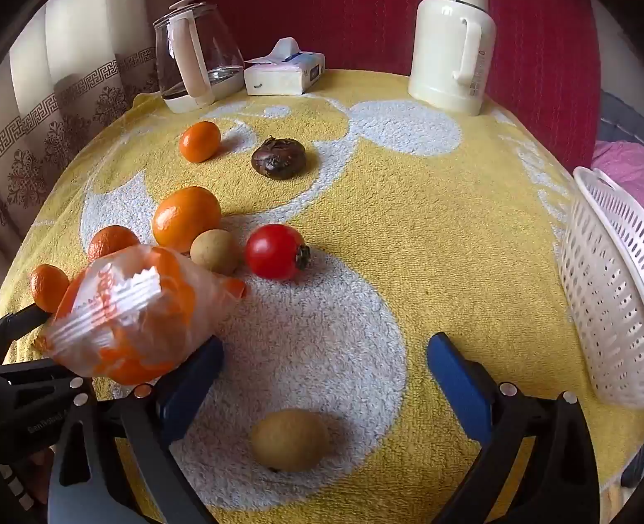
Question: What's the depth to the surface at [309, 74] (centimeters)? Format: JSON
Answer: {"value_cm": 30.5}

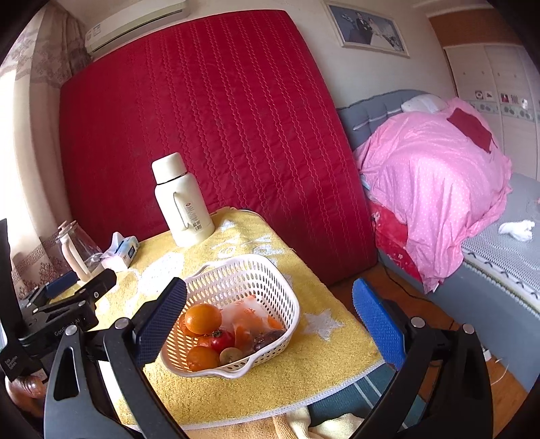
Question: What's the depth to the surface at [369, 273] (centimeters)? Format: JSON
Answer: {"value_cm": 117.6}

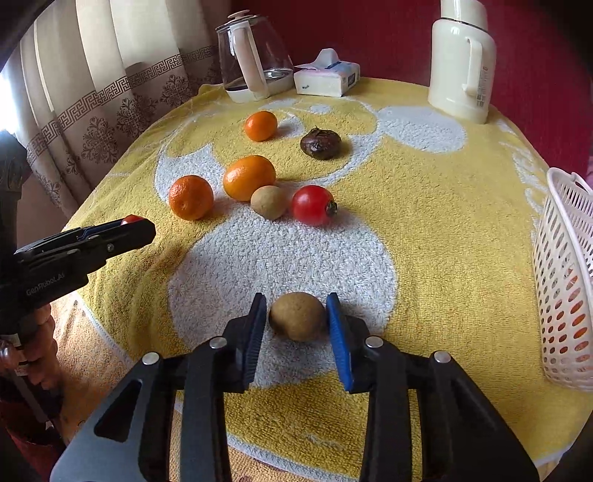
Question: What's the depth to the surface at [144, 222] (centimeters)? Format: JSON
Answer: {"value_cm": 13.6}

